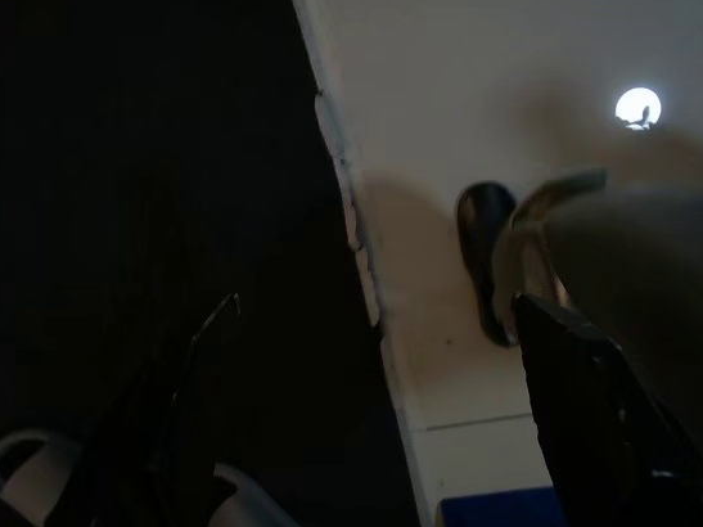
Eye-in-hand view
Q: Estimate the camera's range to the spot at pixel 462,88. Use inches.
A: Looks like 22.5 in.
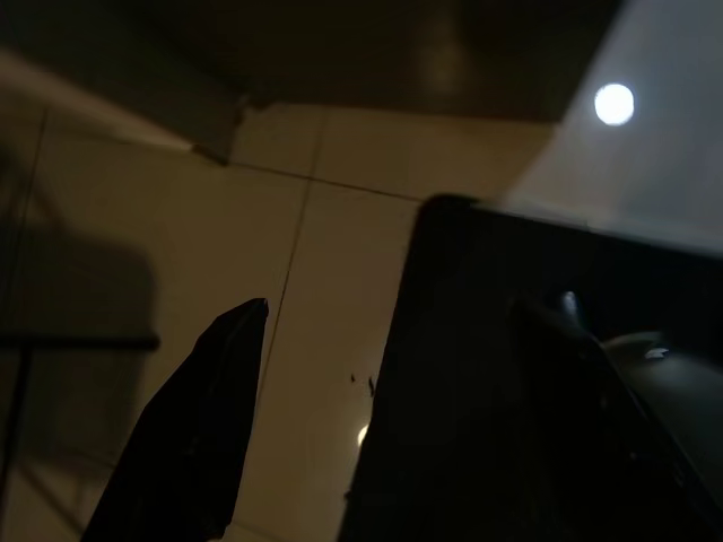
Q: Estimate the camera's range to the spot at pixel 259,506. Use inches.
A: Looks like 28.8 in.
